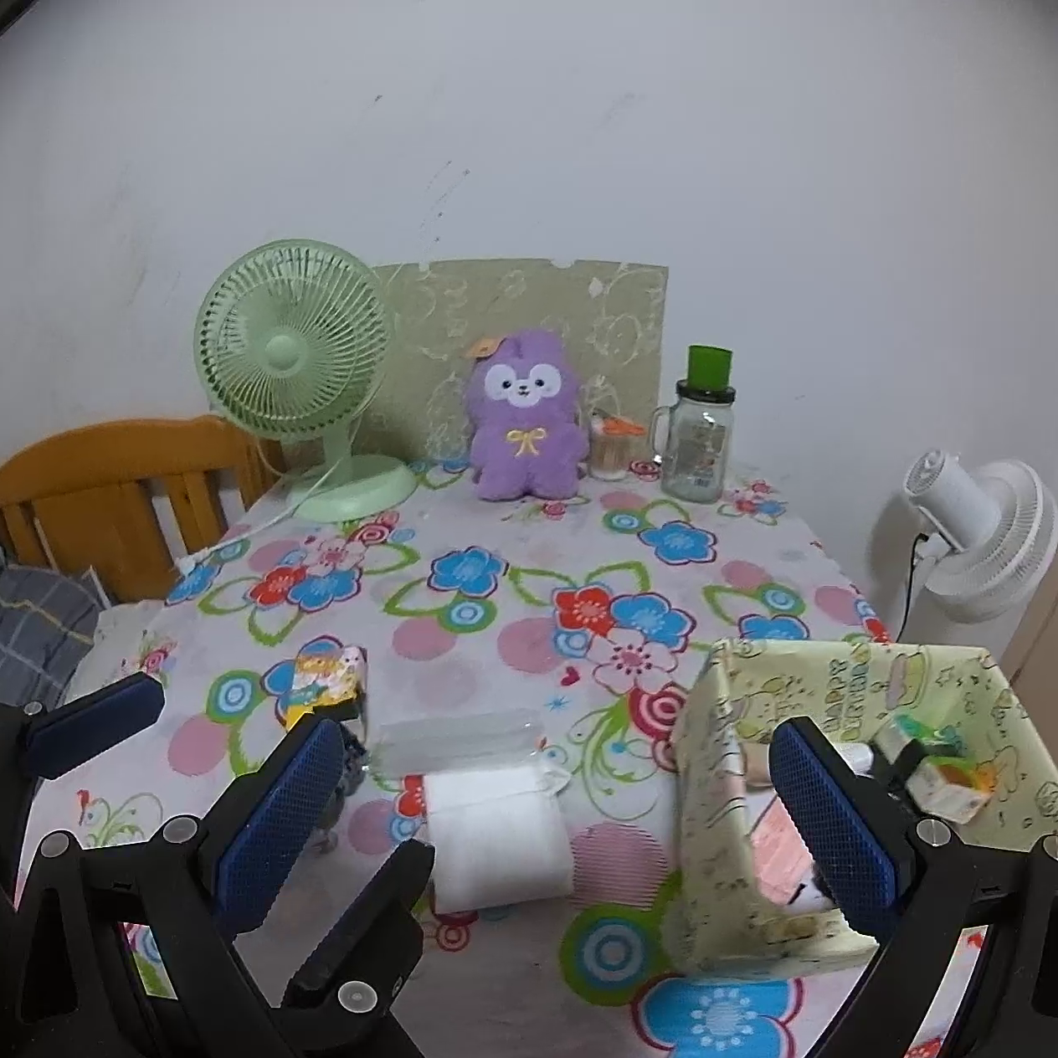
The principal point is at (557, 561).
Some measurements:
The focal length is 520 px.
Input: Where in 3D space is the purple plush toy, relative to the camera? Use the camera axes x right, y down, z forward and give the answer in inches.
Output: (-1.2, -5.9, 23.2)
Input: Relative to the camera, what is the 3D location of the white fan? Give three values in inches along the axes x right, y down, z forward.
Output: (26.8, -3.3, 23.0)
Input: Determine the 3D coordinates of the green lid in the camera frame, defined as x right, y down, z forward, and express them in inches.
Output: (7.0, -9.5, 21.3)
